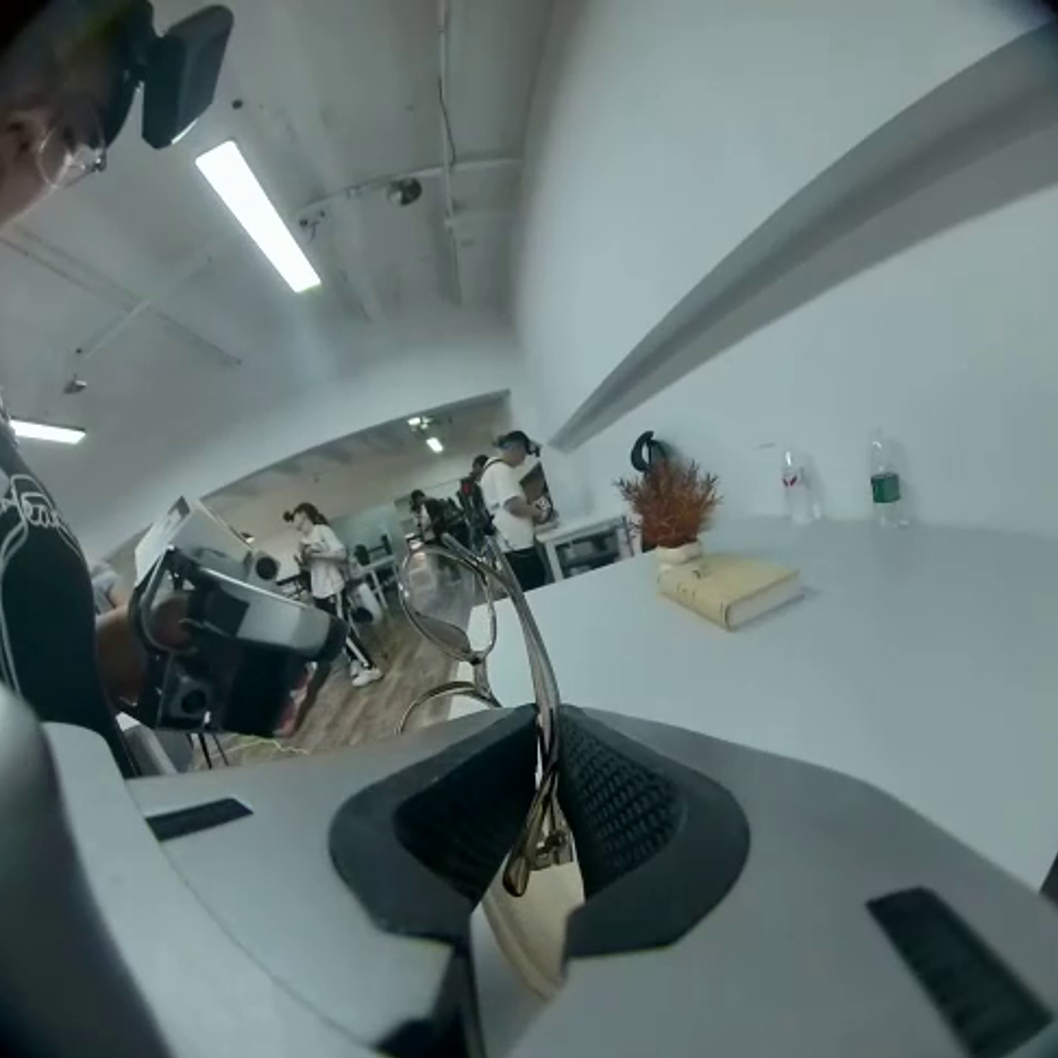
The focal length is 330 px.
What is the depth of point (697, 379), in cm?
109.5
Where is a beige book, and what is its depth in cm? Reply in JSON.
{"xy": [728, 591], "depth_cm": 46.2}
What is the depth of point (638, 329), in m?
1.080
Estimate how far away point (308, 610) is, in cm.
13.8
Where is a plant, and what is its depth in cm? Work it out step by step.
Position in the image: (673, 501)
Opposite edges: (659, 465), (691, 541)
Size in the image = sqrt((691 - 659)^2 + (541 - 465)^2) = 82 px
Actual size ≈ 16.7 cm
Depth = focal length * actual size / size in the image = 330 * 16.7 / 82 = 67.2 cm
